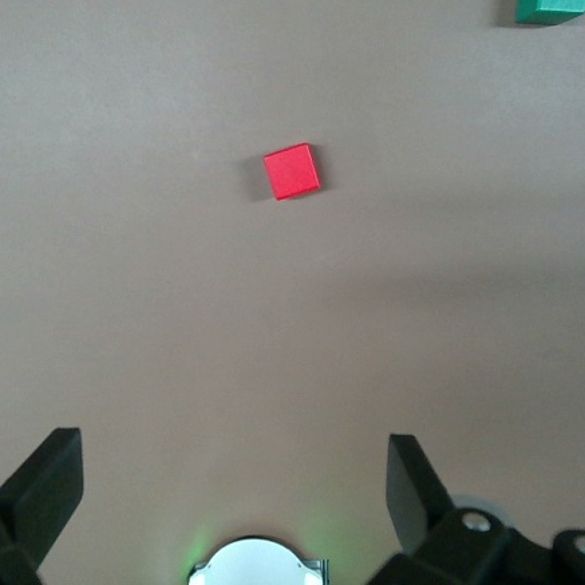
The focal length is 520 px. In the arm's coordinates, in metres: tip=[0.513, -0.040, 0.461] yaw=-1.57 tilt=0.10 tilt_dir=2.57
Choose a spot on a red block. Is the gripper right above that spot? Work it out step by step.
Red block: at (288, 166)
Going straight down, the gripper lands at: (279, 254)
Error right in the picture ≈ 0.012 m
Error up in the picture ≈ 0.103 m
Picture right, in the arm's axes = (cos(yaw), sin(yaw)) = (cos(-1.57), sin(-1.57)) = (0.001, -1.000)
Picture up, in the arm's axes = (-sin(yaw), cos(yaw)) = (1.000, 0.001)
Move = error right × picture right + error up × picture up = 0.012 × (0.001, -1.000) + 0.103 × (1.000, 0.001) = (0.103, -0.012) m
New position = tip + move = (0.513, -0.040) + (0.103, -0.012) = (0.616, -0.052) m
Length of the move = √(0.103² + (-0.012)²) = 0.104 m
Lined up (within 0.02 m)? 0.104 ≥ 0.02, so no
